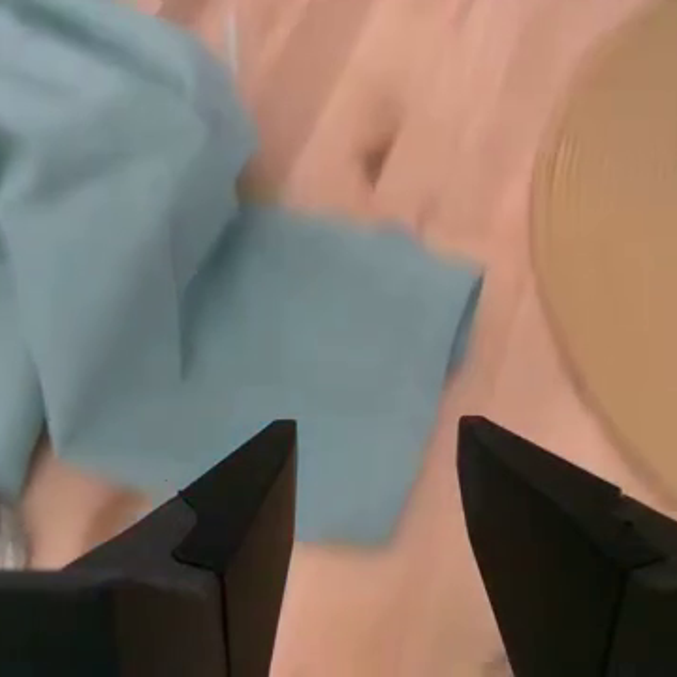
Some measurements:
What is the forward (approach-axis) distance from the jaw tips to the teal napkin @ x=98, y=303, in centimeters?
About 14.8 centimeters
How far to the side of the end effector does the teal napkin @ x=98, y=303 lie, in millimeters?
Left: 104 millimeters
